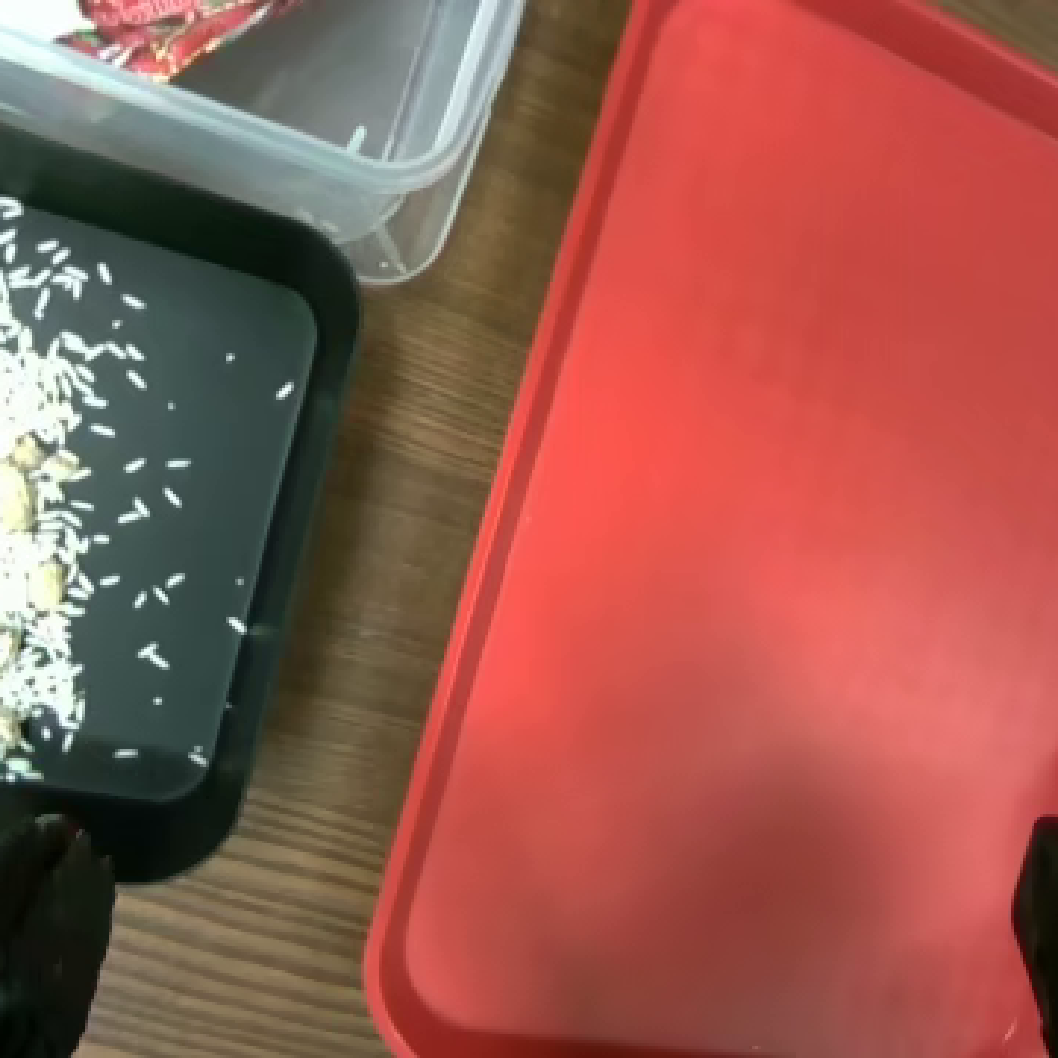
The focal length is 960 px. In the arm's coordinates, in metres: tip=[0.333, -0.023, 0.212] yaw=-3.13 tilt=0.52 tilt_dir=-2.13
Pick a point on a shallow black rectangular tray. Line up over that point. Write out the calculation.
Shallow black rectangular tray: pixel (283, 592)
Going straight down, the gripper lands at: (356, 616)
Gap right in the image ≈ -0.024 m
Gap up in the image ≈ 0.009 m
Image right, in the arm's axes = (cos(yaw), sin(yaw)) = (cos(-3.13), sin(-3.13)) = (-1.000, -0.012)
Image up, in the arm's axes = (-sin(yaw), cos(yaw)) = (0.012, -1.000)
Move = gap right · image right + gap up · image up = -0.024 · (-1.000, -0.012) + 0.009 · (0.012, -1.000) = (0.024, -0.009) m
New position = tip + move = (0.333, -0.023) + (0.024, -0.009) = (0.357, -0.032) m
Length of the move = √(0.024² + (-0.009)²) = 0.026 m
Already lined up (within 0.02 m)? 0.026 ≥ 0.02, so no
